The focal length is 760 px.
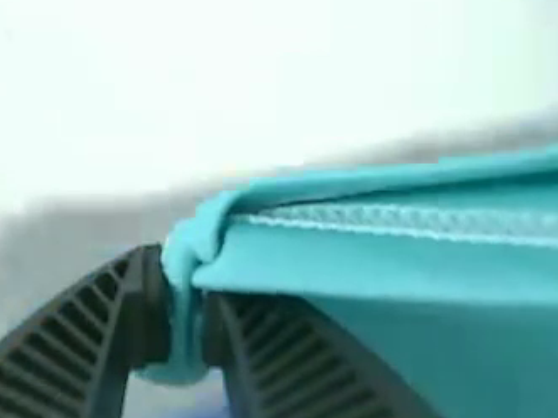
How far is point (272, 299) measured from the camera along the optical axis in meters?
0.122

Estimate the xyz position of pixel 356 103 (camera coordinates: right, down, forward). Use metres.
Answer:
(0.058, -0.078, 0.565)

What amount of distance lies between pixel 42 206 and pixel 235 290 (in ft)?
1.993

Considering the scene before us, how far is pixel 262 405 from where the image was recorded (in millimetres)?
98

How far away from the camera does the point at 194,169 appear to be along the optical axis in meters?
0.630

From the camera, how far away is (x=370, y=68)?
544 millimetres

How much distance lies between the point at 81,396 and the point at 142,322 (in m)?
0.025

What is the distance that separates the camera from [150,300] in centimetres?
12.1

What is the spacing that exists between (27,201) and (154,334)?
0.602 m

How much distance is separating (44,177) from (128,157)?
89 millimetres

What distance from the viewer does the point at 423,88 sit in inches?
21.70

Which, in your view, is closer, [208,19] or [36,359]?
[36,359]

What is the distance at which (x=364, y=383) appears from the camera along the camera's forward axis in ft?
0.324

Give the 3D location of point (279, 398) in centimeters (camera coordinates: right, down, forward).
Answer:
(0.0, 2.4, 9.9)

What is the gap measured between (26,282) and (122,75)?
21.8cm

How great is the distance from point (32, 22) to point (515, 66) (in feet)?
1.120

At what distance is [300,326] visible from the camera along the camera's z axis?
0.368 ft

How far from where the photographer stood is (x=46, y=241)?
688 mm

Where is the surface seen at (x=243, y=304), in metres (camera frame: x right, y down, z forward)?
(-0.006, 0.015, 0.121)
